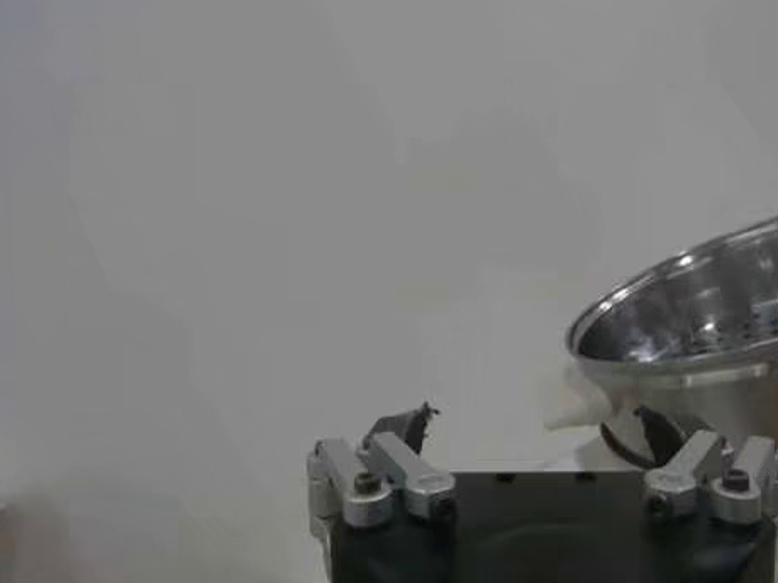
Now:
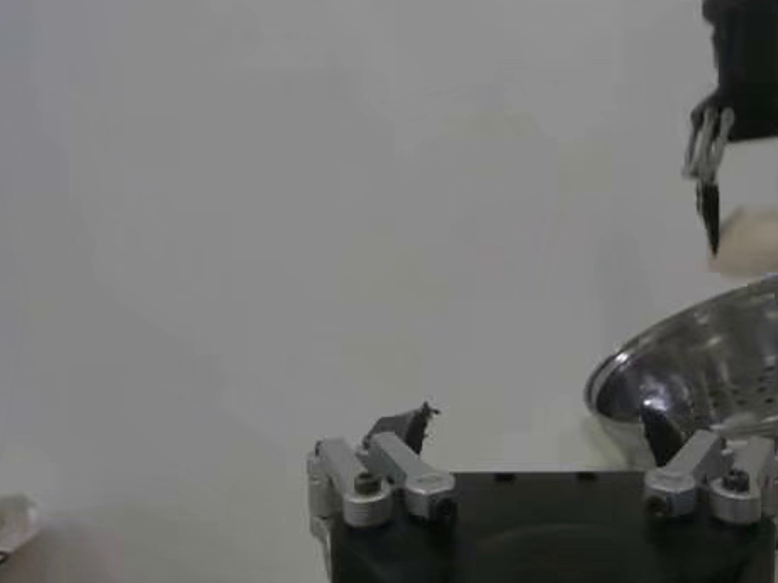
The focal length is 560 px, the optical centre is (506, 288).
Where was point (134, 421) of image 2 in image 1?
[102, 390]
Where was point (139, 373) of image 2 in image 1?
[105, 341]
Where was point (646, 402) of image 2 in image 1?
[632, 353]
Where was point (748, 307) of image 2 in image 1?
[735, 254]
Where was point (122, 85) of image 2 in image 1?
[71, 35]
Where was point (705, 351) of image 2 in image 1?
[692, 302]
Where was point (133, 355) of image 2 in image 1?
[97, 322]
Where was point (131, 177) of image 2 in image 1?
[86, 134]
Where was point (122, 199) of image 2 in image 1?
[78, 157]
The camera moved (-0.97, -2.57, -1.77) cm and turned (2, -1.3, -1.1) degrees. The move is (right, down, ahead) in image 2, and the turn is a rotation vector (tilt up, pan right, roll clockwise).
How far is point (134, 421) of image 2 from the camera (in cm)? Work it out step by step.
In image 1: (102, 390)
Lens distortion: small
With the camera's turn undone = (102, 390) rotated by (-2, 1.3, 1.1) degrees = (116, 401)
Shift in y = 401 - 421 = -20 px
Pixels from centre = 401 - 288 = 113 px
Depth = (focal length * move down - pixels from centre * move ahead) / shift = (560 * (-2.57) - 113 * (-1.77)) / (-20) = (-1439.2 - (-200.01)) / (-20) = -1239.19 / (-20) = 62.0 cm
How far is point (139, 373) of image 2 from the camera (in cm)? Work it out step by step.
In image 1: (105, 341)
Lens distortion: small
With the camera's turn undone = (105, 341) rotated by (-2, 1.3, 1.1) degrees = (121, 352)
Shift in y = 352 - 373 = -21 px
Pixels from centre = 352 - 288 = 64 px
Depth = (focal length * move down - pixels from centre * move ahead) / shift = (560 * (-2.57) - 64 * (-1.77)) / (-21) = (-1439.2 - (-113.28)) / (-21) = -1325.92 / (-21) = 63.1 cm
